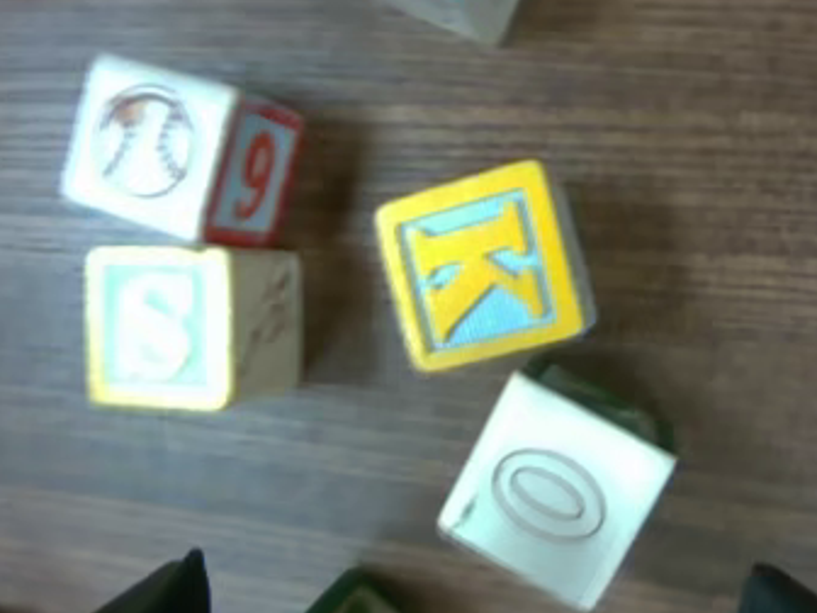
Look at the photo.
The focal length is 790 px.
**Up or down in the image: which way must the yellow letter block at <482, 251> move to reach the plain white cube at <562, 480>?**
down

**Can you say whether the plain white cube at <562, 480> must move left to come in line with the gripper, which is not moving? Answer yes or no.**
Yes

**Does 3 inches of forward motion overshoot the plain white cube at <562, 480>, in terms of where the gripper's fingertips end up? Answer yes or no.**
Yes

